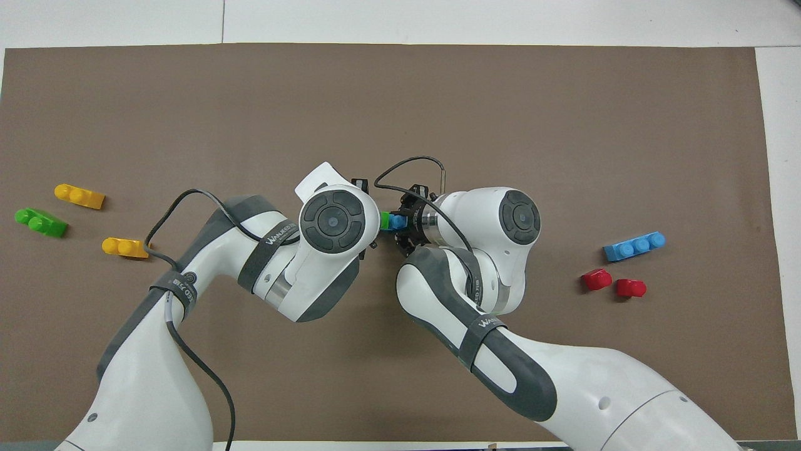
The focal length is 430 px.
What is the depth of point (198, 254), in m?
0.459
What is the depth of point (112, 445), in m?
0.327
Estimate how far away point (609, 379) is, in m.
0.393
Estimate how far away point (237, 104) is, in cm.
88.4
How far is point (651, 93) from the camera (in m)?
0.886
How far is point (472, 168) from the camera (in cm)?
87.3
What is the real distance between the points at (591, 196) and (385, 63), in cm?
50.1
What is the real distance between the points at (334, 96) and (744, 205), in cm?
85.6
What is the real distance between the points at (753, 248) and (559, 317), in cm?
41.0
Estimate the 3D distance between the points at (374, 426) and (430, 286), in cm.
44.1
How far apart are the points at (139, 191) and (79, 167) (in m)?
0.138
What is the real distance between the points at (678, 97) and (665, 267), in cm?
35.3
